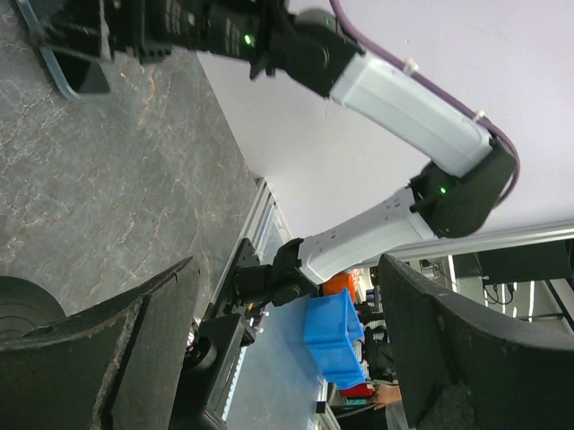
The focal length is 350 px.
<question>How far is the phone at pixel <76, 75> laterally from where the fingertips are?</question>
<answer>left 221 mm</answer>
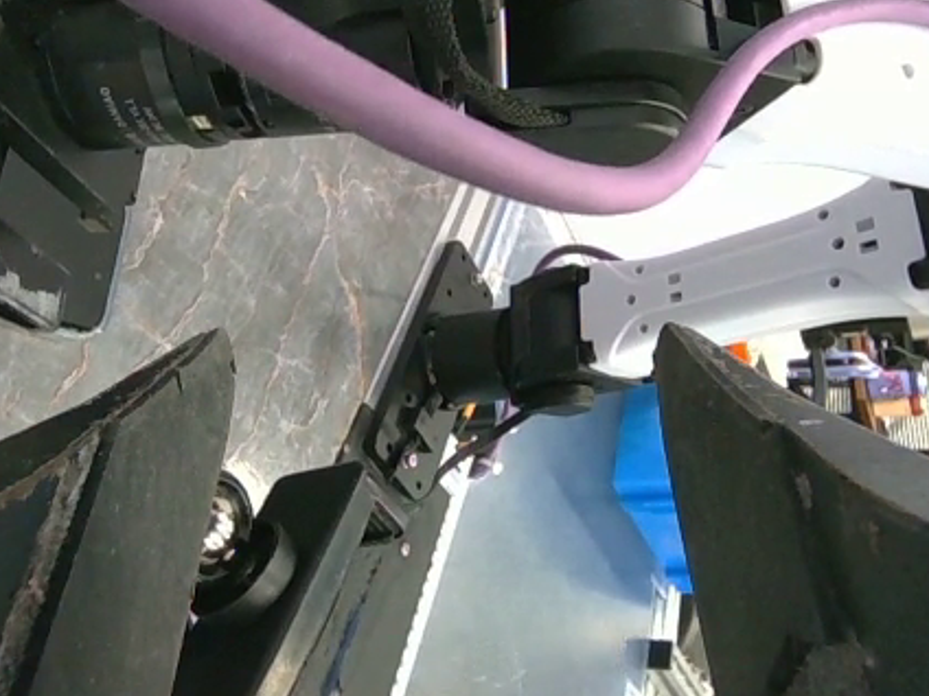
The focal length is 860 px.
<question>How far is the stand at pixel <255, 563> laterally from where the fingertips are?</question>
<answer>left 45 mm</answer>
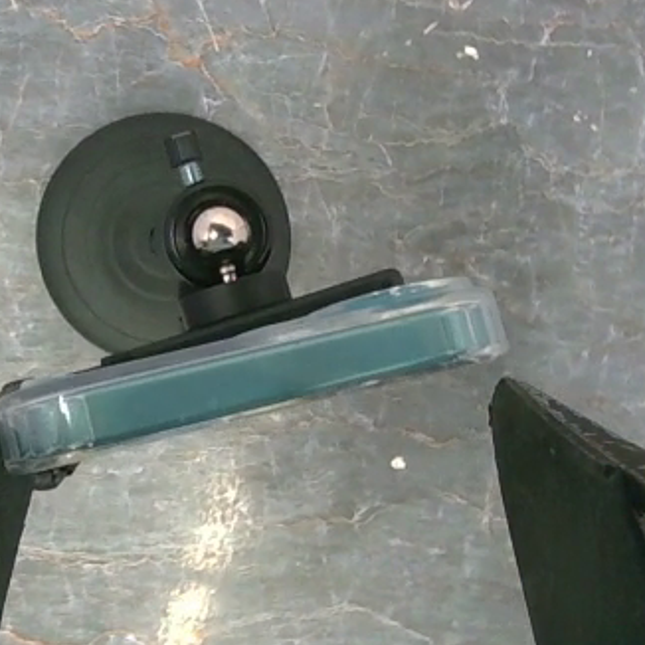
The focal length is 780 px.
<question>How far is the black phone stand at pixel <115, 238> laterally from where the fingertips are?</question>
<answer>left 67 mm</answer>
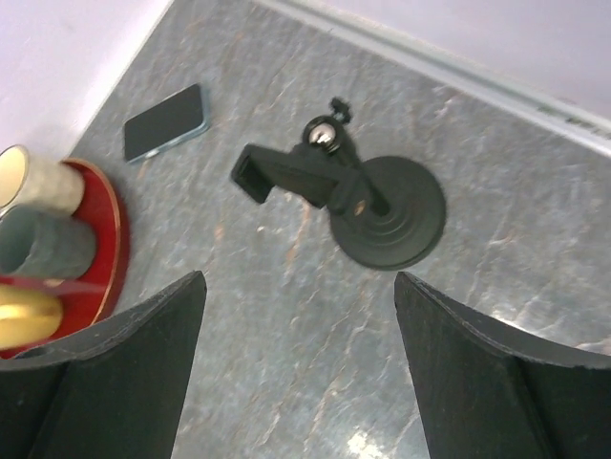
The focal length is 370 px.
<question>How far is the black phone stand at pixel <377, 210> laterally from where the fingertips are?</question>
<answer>right 71 mm</answer>
